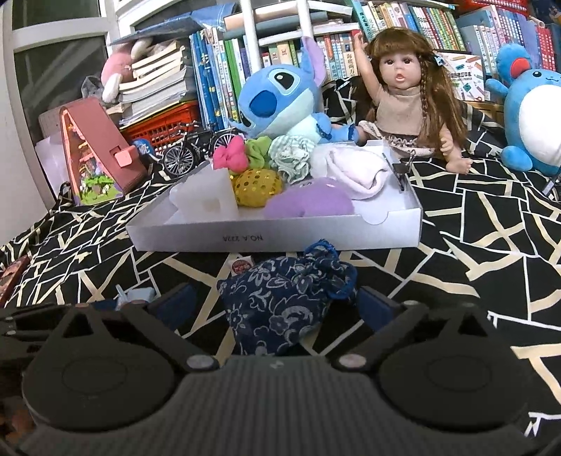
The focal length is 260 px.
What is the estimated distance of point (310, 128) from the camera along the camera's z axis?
396mm

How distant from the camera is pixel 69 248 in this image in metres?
0.336

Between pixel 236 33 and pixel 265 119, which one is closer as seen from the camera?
pixel 265 119

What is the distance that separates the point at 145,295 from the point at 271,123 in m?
0.309

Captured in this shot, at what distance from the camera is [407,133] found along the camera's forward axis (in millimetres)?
363

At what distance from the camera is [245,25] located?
15.86 inches

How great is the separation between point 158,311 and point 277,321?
61 mm

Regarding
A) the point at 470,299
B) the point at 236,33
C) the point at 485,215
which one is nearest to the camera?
the point at 470,299

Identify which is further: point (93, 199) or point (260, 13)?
point (93, 199)

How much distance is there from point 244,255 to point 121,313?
0.551ft

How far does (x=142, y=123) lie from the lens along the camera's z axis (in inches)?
20.52

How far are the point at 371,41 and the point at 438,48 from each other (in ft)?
0.719

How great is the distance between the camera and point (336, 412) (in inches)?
1.56

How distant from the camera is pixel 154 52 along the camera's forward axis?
0.472m

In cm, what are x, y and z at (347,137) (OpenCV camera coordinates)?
(10.6, -13.1, 37.3)

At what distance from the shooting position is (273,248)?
22.7cm

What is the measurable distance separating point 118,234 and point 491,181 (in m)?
0.538

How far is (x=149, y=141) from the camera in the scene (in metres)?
0.560

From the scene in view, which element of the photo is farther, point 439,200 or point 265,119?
point 265,119

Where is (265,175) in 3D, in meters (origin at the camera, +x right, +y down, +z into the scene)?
(-0.015, -0.059, 0.313)

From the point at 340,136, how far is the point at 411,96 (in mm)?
135

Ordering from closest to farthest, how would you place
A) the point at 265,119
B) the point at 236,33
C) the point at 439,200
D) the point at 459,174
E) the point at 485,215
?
the point at 485,215 → the point at 439,200 → the point at 459,174 → the point at 265,119 → the point at 236,33

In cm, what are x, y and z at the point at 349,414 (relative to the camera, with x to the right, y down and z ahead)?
(1.4, 3.6, 3.9)
